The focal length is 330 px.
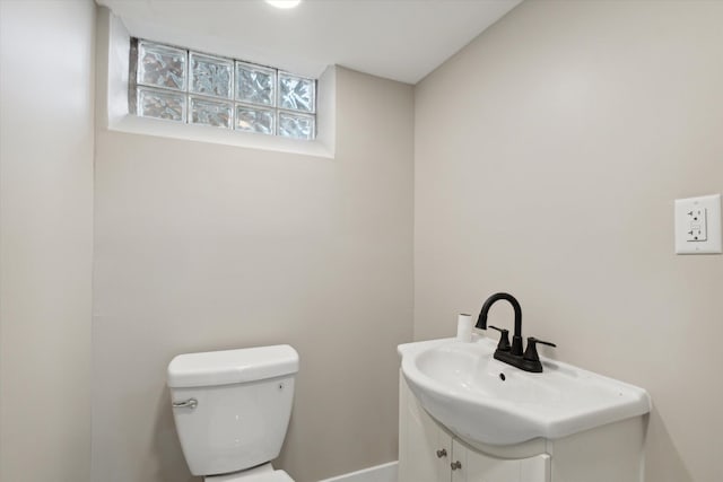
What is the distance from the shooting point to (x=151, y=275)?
1.37 meters

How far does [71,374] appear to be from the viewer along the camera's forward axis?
1103 millimetres

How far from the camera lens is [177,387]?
121 centimetres

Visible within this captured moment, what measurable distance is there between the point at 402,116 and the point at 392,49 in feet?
1.23

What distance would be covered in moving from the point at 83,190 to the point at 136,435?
981 mm

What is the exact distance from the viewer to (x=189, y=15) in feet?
4.33

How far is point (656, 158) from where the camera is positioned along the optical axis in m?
0.87

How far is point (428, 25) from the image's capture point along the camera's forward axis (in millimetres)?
1369

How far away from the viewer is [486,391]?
1.13 meters

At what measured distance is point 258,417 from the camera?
1303 millimetres

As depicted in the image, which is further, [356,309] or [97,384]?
[356,309]

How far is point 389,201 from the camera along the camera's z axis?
5.93 feet

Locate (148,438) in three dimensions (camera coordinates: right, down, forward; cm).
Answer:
(-87, 81, 136)

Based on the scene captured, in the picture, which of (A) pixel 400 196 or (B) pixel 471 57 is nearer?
(B) pixel 471 57

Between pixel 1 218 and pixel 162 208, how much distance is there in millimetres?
683

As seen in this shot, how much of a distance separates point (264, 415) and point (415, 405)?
1.96 feet

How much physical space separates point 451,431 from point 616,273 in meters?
0.67

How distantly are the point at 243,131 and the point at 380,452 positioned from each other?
1792mm

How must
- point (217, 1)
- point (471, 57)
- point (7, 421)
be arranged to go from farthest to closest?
1. point (471, 57)
2. point (217, 1)
3. point (7, 421)

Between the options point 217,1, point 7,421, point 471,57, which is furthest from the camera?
point 471,57

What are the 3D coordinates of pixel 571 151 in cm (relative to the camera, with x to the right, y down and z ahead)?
(67, -29, 107)

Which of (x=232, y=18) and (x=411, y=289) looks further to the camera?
(x=411, y=289)

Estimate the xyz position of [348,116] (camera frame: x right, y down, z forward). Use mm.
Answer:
(-67, -637, 1706)
